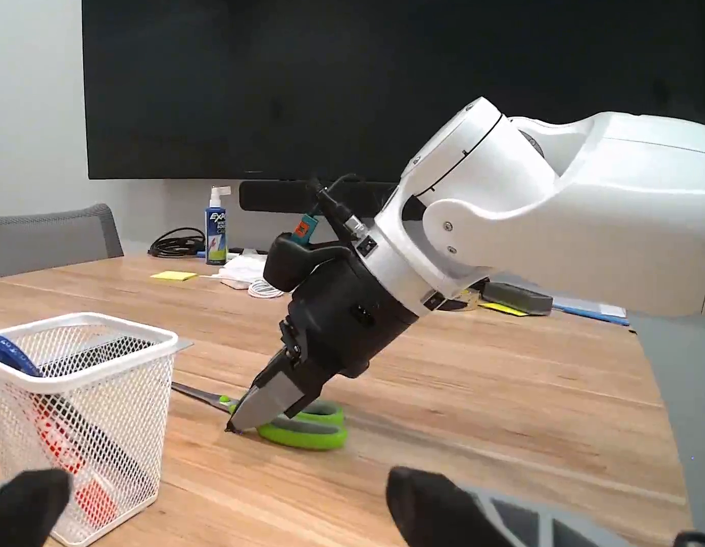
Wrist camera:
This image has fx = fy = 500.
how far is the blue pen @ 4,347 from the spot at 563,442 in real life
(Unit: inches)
Around 16.8 inches

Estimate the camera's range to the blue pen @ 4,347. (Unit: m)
Around 0.208 meters

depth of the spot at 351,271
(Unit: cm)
Around 36.0 centimeters

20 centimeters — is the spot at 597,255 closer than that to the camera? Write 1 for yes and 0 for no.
0

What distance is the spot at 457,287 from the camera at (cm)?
Around 35.6 centimeters

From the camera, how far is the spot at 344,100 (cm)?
Around 113.9 centimeters

